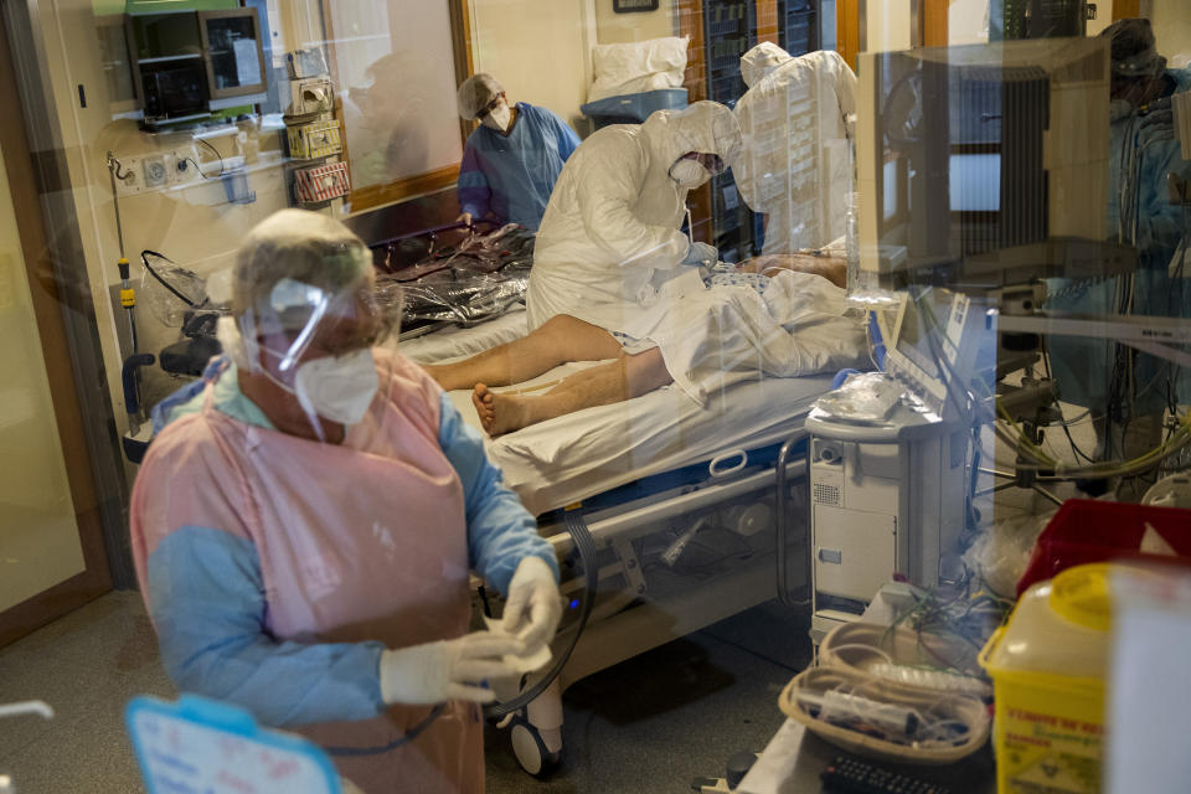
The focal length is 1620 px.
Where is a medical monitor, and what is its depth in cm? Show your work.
Position in the image: (985, 163)
Opposite edges: (861, 210), (1107, 115)
Size in pixels = sqrt((1107 - 861)**2 + (210 - 115)**2) = 264 px
Physical size ~ 48.6 cm
Distance = focal length * physical size / size in pixels = 1620 * 48.6 / 264 = 298.2 cm
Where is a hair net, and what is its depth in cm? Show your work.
Position in the image: (294, 261)
Opposite edges: (232, 284), (357, 237)
Size in pixels = sqrt((357 - 232)**2 + (284 - 237)**2) = 134 px
Physical size ~ 18.6 cm
Distance = focal length * physical size / size in pixels = 1620 * 18.6 / 134 = 224.9 cm
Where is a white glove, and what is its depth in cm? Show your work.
Position in the image: (448, 669)
Opposite edges: (381, 682), (524, 651)
Size in pixels = sqrt((524 - 381)**2 + (682 - 651)**2) = 146 px
Physical size ~ 21.1 cm
Distance = focal length * physical size / size in pixels = 1620 * 21.1 / 146 = 234.1 cm
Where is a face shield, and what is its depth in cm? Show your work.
Position in the image: (309, 323)
Opposite edges: (284, 236), (344, 424)
Size in pixels = sqrt((344 - 284)**2 + (424 - 236)**2) = 197 px
Physical size ~ 27.4 cm
Distance = focal length * physical size / size in pixels = 1620 * 27.4 / 197 = 225.3 cm
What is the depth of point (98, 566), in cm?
264.0
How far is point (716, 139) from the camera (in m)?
3.45
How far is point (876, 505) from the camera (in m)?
3.41
